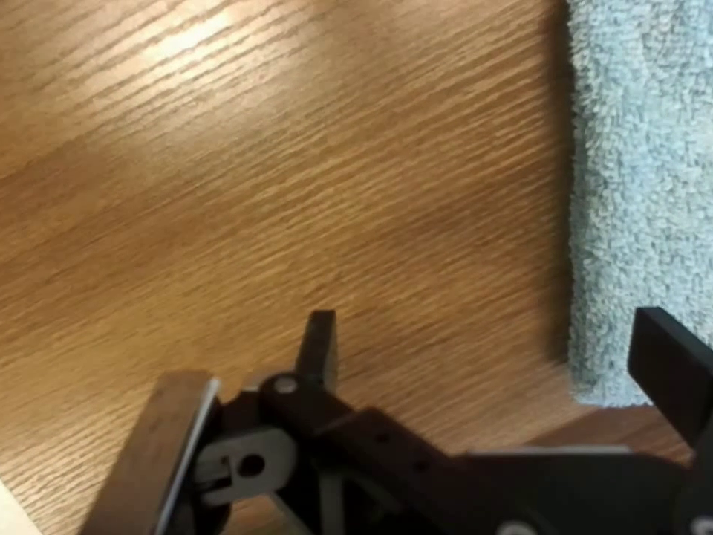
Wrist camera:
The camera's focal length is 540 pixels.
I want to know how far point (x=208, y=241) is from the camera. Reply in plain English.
Somewhere near 18.7 cm.
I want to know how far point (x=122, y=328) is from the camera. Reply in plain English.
Somewhere near 19.5 cm.
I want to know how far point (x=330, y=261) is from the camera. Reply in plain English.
Somewhere near 18.6 cm.
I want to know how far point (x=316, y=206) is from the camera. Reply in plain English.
Somewhere near 18.3 cm.
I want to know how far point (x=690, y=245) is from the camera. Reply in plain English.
Somewhere near 16.4 cm.
